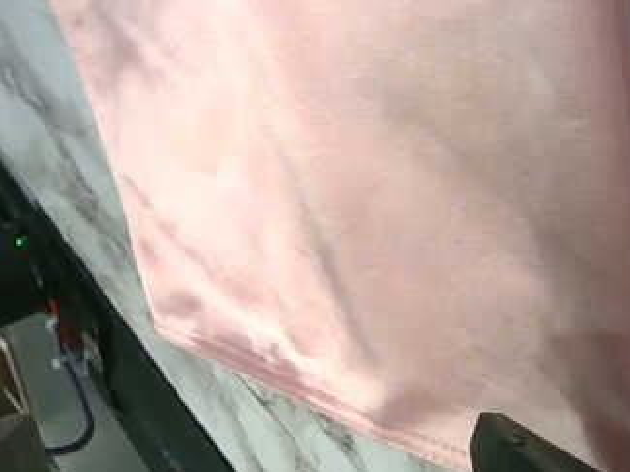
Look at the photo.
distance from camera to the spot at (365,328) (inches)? I'd estimate 8.1 in.
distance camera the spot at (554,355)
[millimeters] Its depth is about 154 mm.
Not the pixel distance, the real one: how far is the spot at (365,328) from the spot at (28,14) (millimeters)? I'd say 254 mm.
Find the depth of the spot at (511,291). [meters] Roughly 0.158 m.
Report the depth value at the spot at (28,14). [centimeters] About 36.7 cm.
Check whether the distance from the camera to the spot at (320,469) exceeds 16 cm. Yes
